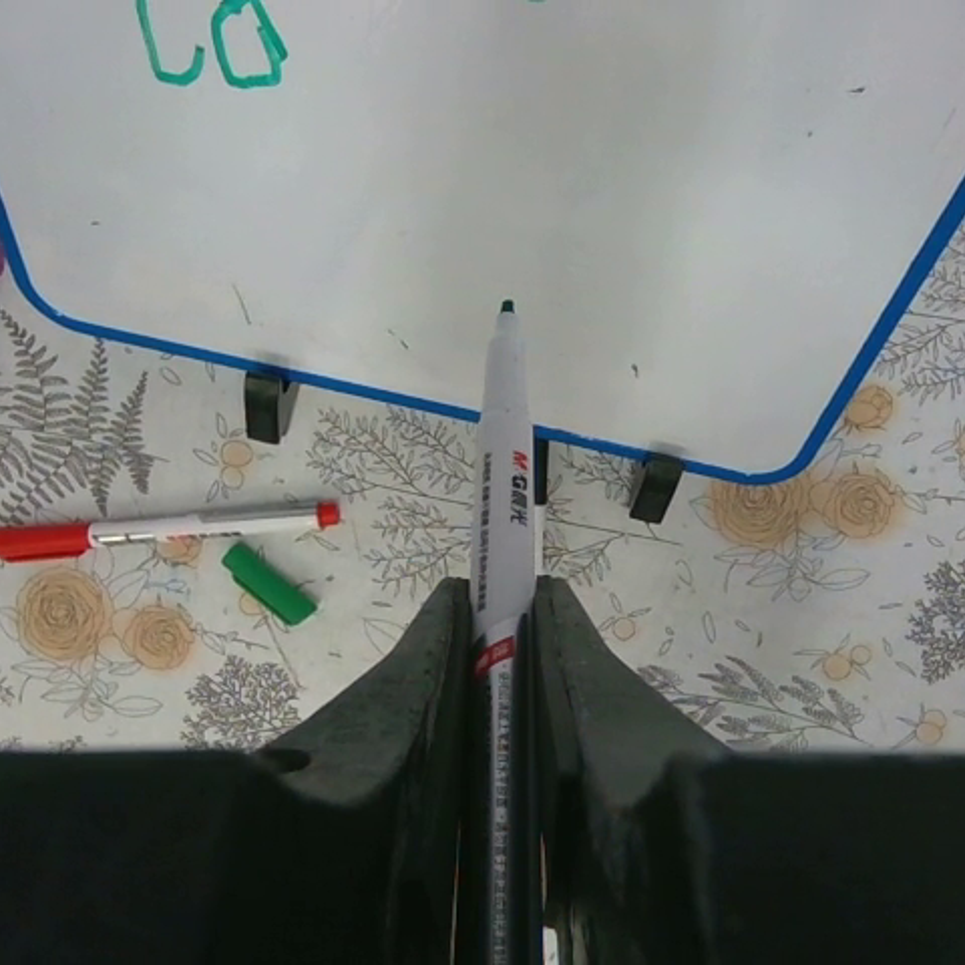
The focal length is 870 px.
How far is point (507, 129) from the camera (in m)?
0.24
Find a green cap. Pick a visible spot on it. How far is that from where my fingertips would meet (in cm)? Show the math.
Where the fingertips would meet: at (502, 599), depth ≈ 14.9 cm
Green cap: at (268, 584), depth ≈ 34.9 cm
Forward = object depth - fingertip depth = 34.9 - 14.9 = 20.0 cm
Right of the fingertips ≈ -9.5 cm
Down from the fingertips ≈ 1.8 cm
Distance = √(forward² + right² + down²) = √(20.0² + (-9.5)² + 1.8²) = 22.2 cm
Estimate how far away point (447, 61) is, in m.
0.23
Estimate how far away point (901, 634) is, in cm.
35.7
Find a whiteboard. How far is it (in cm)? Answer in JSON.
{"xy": [694, 224], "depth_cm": 25.4}
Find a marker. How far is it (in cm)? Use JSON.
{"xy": [507, 453], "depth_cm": 14.7}
